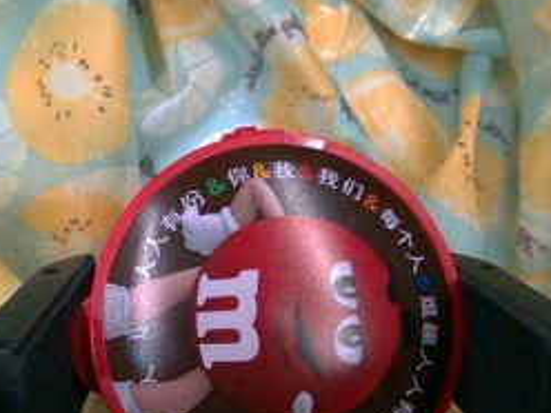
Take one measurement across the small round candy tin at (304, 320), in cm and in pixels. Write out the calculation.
True size: about 6.3 cm
Endpoints: (89, 320), (461, 320)
Size in pixels = 461 - 89 = 372 px
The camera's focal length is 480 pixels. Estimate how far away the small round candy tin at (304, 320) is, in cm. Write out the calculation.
Depth = focal length * true size / size in pixels = 480 * 6.3 / 372 = 8.1 cm
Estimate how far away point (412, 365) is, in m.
0.082
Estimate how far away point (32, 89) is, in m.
0.145
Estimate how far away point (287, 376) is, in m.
0.079
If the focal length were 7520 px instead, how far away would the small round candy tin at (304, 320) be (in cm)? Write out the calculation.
Depth = focal length * true size / size in pixels = 7520 * 6.3 / 372 = 127.4 cm
